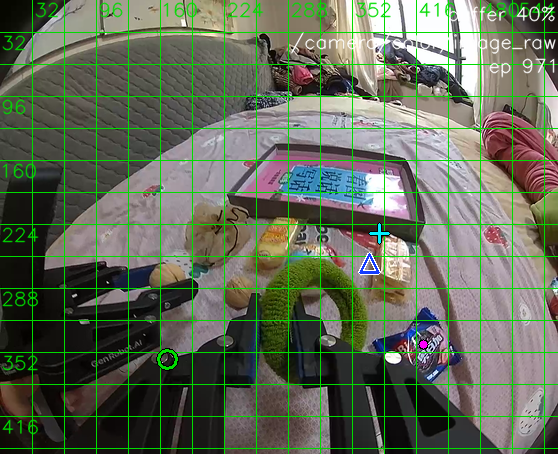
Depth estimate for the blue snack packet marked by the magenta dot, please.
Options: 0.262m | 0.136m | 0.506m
0.136m
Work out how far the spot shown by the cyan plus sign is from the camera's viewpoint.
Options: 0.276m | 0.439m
0.276m
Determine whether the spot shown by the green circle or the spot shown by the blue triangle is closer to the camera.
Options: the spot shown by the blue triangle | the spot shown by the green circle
the spot shown by the green circle
